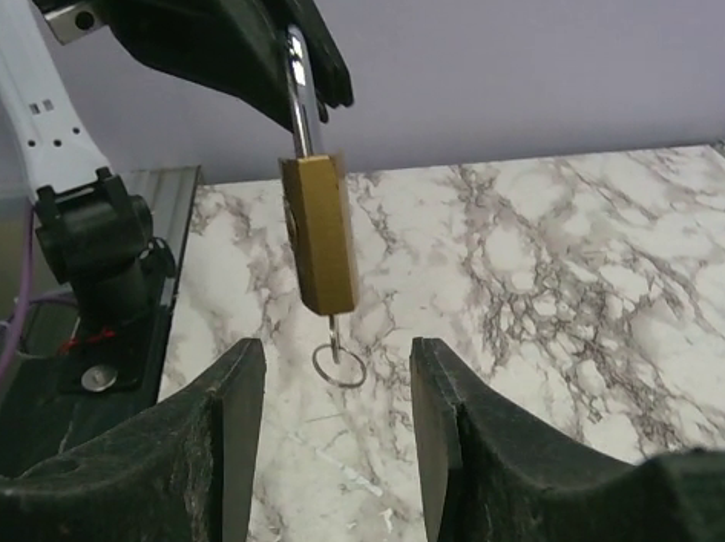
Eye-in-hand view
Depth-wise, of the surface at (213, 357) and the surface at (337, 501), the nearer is the surface at (337, 501).
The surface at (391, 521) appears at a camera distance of 41.5 cm.
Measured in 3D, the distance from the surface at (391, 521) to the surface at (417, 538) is 2.1 cm.
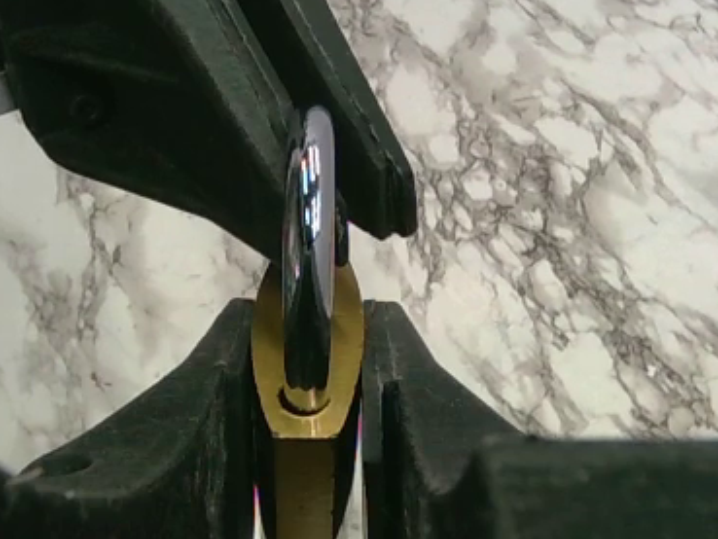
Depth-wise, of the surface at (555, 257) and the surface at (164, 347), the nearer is the surface at (164, 347).
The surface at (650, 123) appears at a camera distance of 62.0 cm.
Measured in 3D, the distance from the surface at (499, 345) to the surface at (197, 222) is 21.4 cm.
